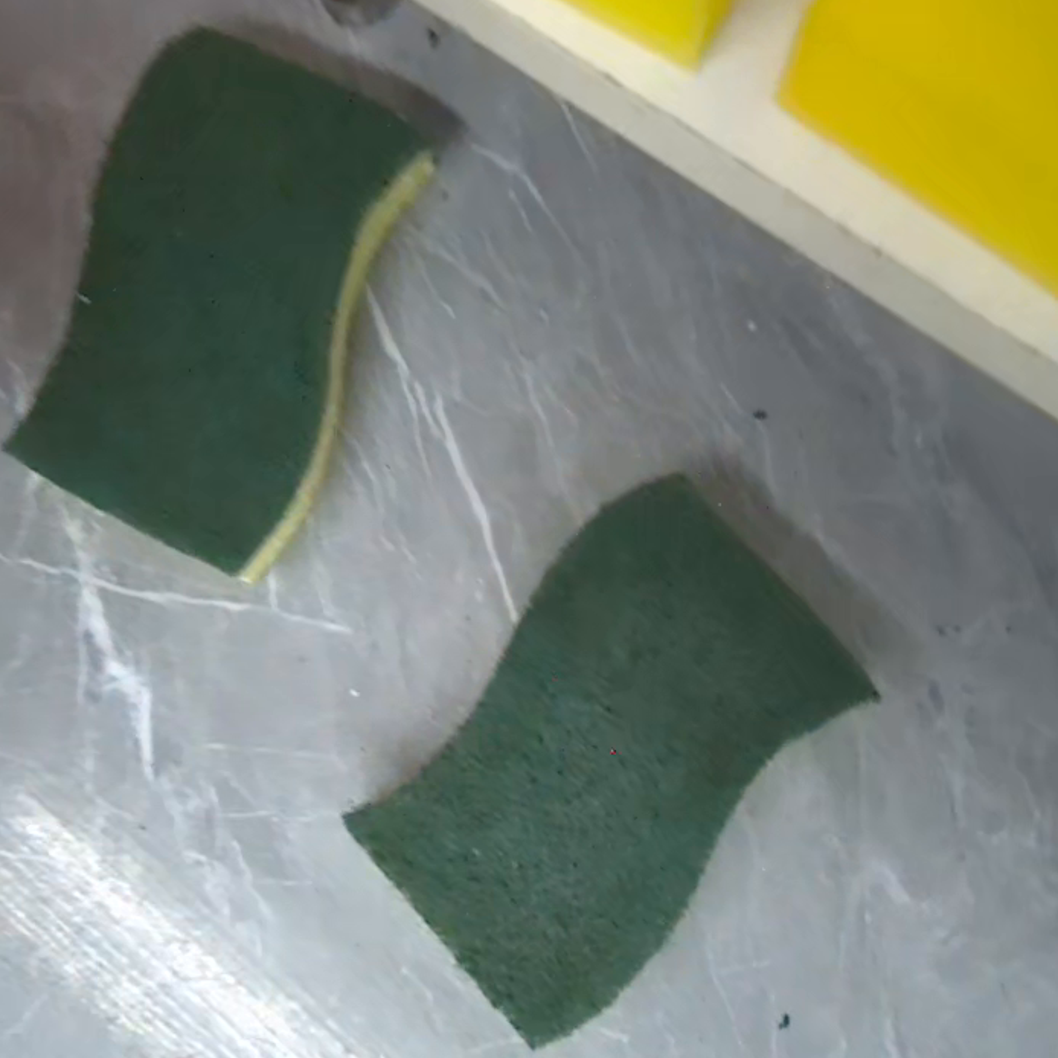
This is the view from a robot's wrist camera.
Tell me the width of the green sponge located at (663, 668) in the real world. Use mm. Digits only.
61
